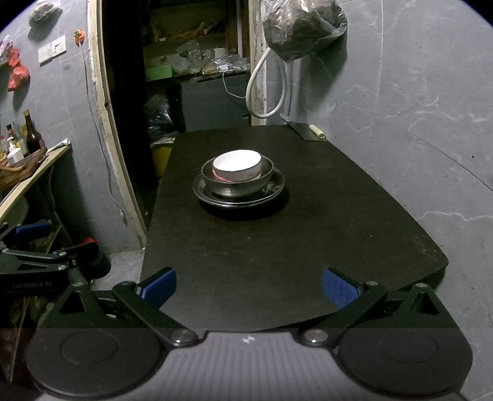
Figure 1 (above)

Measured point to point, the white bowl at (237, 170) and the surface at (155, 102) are 74 inches apart.
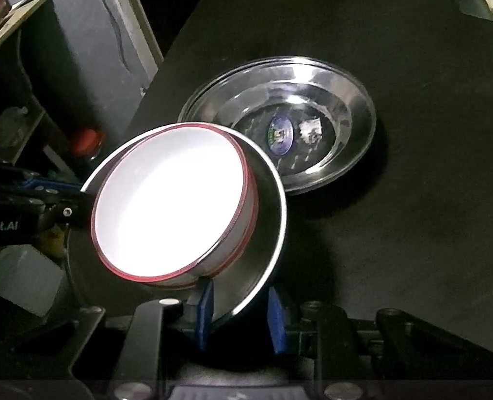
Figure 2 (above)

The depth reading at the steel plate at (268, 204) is 6 inches.
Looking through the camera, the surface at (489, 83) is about 12 inches away.
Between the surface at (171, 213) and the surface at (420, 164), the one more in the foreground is the surface at (171, 213).
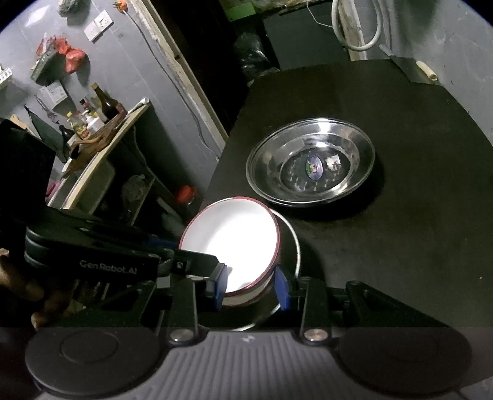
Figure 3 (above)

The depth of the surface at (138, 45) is 28 inches.
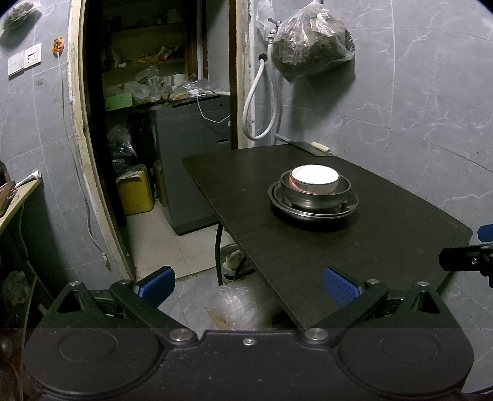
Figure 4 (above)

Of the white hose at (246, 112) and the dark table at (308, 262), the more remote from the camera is the white hose.
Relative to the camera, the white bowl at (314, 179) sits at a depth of 15 inches.
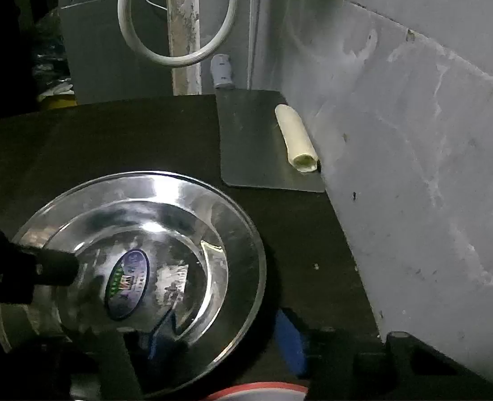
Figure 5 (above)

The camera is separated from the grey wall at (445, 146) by 5 inches.
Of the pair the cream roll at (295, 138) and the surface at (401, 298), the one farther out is the cream roll at (295, 138).
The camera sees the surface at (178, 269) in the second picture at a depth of 5 inches.
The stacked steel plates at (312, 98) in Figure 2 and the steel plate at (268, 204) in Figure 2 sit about 7 inches from each other.
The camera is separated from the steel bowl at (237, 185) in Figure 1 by 14 inches.
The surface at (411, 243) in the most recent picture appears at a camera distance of 6 inches.
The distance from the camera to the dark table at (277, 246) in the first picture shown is 13 inches.
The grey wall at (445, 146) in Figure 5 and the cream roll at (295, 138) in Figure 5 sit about 6 inches from each other.
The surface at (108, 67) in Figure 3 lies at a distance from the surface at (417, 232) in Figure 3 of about 51 inches.
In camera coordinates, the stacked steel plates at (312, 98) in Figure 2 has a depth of 12 inches.
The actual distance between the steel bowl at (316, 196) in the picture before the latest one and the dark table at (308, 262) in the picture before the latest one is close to 4 inches.
